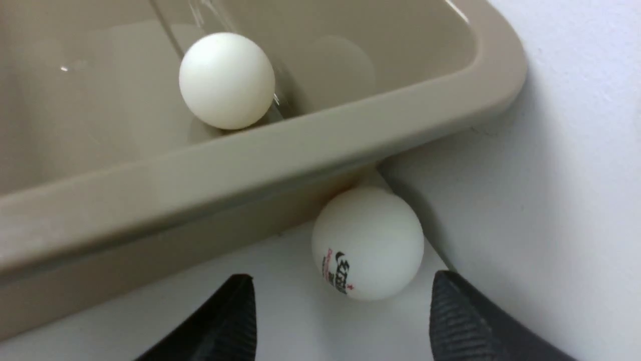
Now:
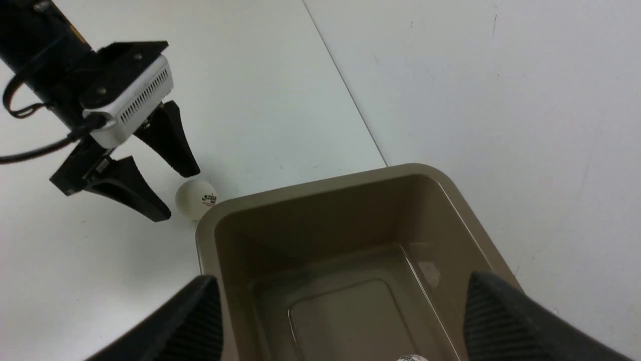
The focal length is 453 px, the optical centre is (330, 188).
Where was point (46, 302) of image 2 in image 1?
out of view
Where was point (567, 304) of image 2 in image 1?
out of view
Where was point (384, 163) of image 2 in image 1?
out of view
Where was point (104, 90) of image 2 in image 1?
moved
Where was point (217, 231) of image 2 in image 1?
out of view
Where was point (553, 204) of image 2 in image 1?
out of view
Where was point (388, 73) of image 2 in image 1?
out of view
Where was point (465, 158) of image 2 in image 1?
out of view
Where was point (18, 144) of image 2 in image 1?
out of view
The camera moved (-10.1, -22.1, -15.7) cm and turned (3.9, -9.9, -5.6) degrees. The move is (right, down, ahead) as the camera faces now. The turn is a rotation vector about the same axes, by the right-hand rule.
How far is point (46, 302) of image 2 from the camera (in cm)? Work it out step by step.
In image 1: out of view, so can't triangulate
Estimated depth ≈ 40.3 cm
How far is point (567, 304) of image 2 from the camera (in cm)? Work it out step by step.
In image 1: out of view, so can't triangulate
Estimated depth ≈ 32.1 cm
